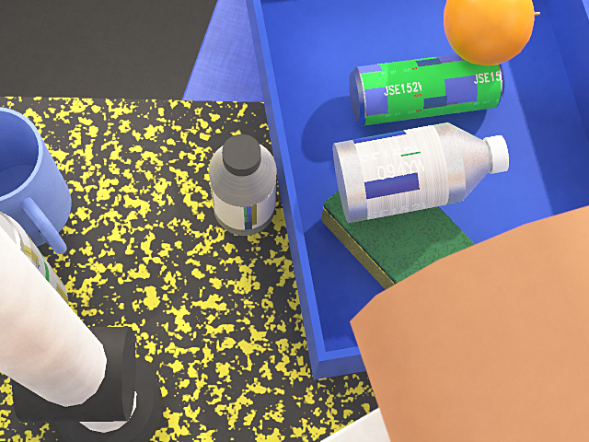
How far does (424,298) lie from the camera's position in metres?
0.220

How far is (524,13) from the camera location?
2.367 ft

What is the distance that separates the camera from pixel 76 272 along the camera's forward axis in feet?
2.479

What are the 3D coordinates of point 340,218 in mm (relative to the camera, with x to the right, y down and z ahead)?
(39, -2, 736)

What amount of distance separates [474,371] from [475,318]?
1.3 cm

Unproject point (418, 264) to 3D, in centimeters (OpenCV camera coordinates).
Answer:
(10.3, 3.6, 72.4)

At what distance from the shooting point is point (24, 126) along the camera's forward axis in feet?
2.308

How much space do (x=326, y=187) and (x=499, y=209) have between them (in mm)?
158

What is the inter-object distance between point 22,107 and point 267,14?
246 millimetres

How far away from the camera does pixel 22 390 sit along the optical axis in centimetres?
55.0

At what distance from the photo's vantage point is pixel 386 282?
0.737 m

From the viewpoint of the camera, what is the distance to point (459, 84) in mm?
774

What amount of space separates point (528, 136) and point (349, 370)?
0.283 m

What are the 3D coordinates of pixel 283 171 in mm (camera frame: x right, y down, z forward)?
(-9, -40, 717)

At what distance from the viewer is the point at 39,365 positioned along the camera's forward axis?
43.8 centimetres

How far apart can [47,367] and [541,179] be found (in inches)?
20.02

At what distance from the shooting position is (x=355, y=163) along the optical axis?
68.1 centimetres
